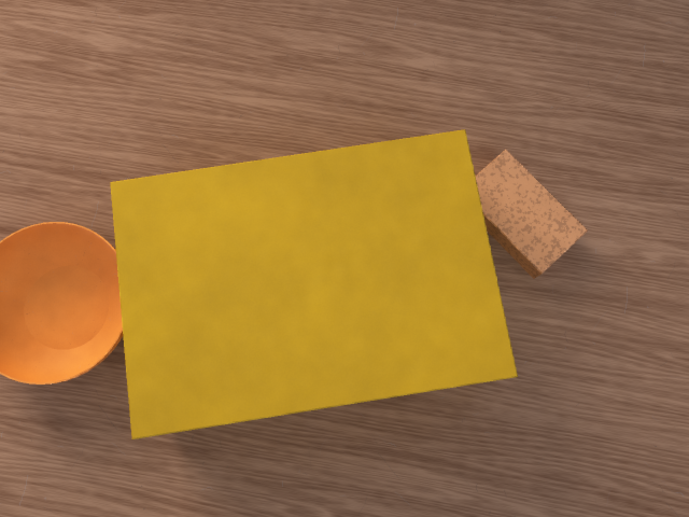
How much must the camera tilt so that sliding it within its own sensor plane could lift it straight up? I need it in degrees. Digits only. 78
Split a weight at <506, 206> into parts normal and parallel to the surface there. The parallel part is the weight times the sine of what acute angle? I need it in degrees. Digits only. 0
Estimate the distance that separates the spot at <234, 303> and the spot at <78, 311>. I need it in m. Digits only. 0.155
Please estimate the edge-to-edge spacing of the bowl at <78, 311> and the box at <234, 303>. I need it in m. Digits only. 0.010
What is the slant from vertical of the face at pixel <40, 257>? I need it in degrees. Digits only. 55
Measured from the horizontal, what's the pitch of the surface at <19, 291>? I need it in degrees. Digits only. 30
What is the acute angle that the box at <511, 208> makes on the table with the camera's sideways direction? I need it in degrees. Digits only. 48
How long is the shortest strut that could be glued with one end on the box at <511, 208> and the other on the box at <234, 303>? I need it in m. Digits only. 0.004
